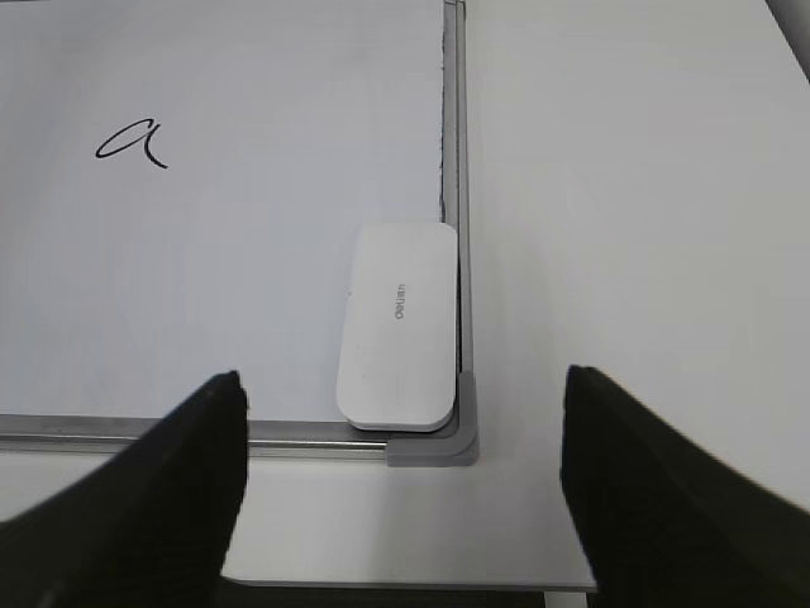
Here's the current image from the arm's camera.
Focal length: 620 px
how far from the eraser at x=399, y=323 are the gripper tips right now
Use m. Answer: roughly 0.211 m
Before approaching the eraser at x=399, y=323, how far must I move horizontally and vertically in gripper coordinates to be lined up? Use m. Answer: 0.002 m right and 0.085 m down
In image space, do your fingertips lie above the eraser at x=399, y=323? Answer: no
